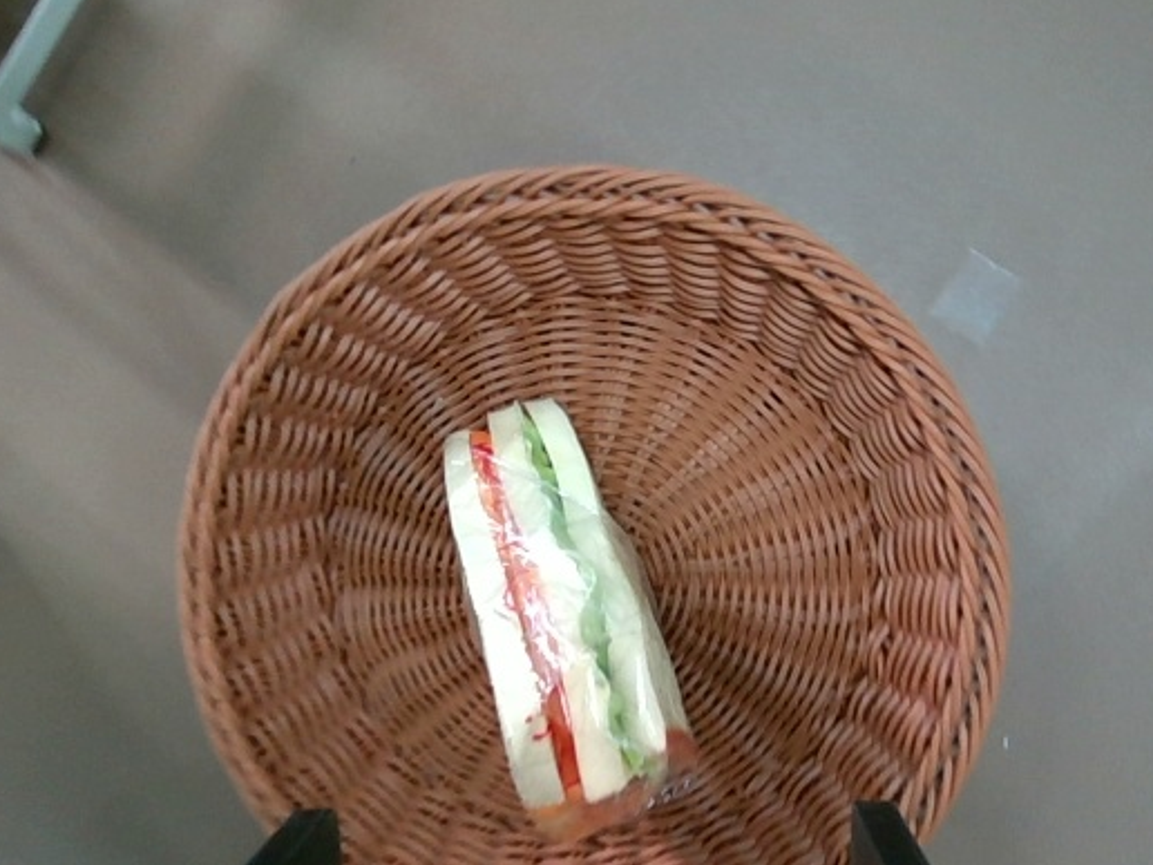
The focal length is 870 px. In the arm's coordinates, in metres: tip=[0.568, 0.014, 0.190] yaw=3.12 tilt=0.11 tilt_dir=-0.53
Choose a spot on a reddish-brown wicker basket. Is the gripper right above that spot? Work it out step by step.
Reddish-brown wicker basket: pixel (827, 533)
Where the gripper would land: (641, 643)
Offset right in the image ≈ 0.063 m
Offset up in the image ≈ 0.019 m
Image right, in the arm's axes = (cos(yaw), sin(yaw)) = (cos(3.12), sin(3.12)) = (-1.000, 0.022)
Image up, in the arm's axes = (-sin(yaw), cos(yaw)) = (-0.022, -1.000)
Move = offset right · image right + offset up · image up = 0.063 · (-1.000, 0.022) + 0.019 · (-0.022, -1.000) = (-0.063, -0.018) m
Goal = tip + move = (0.568, 0.014) + (-0.063, -0.018) = (0.505, -0.004) m
Distance to move = √((-0.063)² + (-0.018)²) = 0.066 m
Lined up (within 0.02 m)? 0.066 ≥ 0.02, so no
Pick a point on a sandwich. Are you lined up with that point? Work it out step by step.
Sandwich: pixel (561, 622)
Where the gripper would land: (641, 643)
Offset right in the image ≈ -0.024 m
Offset up in the image ≈ 0.005 m
Image right, in the arm's axes = (cos(yaw), sin(yaw)) = (cos(3.12), sin(3.12)) = (-1.000, 0.022)
Image up, in the arm's axes = (-sin(yaw), cos(yaw)) = (-0.022, -1.000)
Move = offset right · image right + offset up · image up = -0.024 · (-1.000, 0.022) + 0.005 · (-0.022, -1.000) = (0.024, -0.006) m
Goal = tip + move = (0.568, 0.014) + (0.024, -0.006) = (0.592, 0.008) m
Distance to move = √(0.024² + (-0.006)²) = 0.025 m
Lined up (within 0.02 m)? 0.025 ≥ 0.02, so no
